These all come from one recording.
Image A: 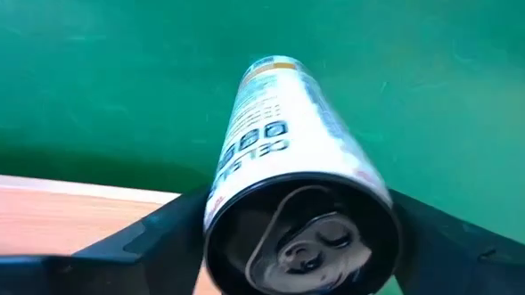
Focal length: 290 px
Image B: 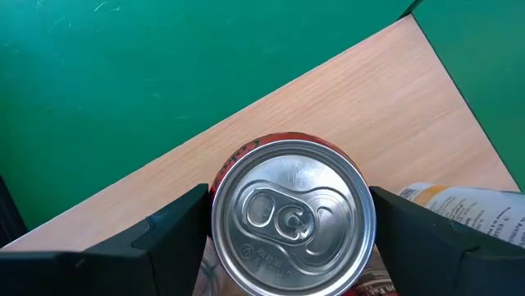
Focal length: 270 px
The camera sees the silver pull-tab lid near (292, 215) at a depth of 9.2cm.
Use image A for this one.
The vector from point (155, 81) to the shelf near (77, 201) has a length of 10.2cm.
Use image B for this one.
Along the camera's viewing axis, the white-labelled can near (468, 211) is 13.6cm out.
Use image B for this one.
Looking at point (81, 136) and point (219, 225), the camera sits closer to point (219, 225).
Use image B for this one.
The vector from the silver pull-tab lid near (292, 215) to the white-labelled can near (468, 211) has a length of 10.5cm.
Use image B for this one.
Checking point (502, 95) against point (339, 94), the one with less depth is point (339, 94).
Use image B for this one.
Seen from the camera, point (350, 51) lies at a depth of 22.2cm.
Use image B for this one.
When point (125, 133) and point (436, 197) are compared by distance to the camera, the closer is point (436, 197).
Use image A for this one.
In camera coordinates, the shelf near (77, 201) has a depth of 20.3cm.
